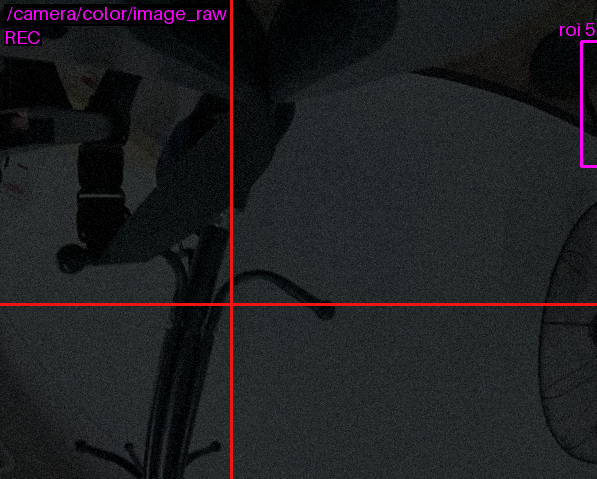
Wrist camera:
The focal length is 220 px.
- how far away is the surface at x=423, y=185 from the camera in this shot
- 76.4 cm
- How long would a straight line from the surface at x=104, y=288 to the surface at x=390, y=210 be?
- 137.3 cm
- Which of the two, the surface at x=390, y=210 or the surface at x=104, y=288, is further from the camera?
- the surface at x=104, y=288
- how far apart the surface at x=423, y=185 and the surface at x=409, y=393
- 72.4 cm
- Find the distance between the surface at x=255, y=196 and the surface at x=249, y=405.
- 79.6 cm
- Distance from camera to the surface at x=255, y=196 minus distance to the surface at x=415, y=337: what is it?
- 13.9 cm
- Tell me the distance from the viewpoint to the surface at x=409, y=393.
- 68.9 cm
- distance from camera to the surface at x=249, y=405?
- 74.1 cm
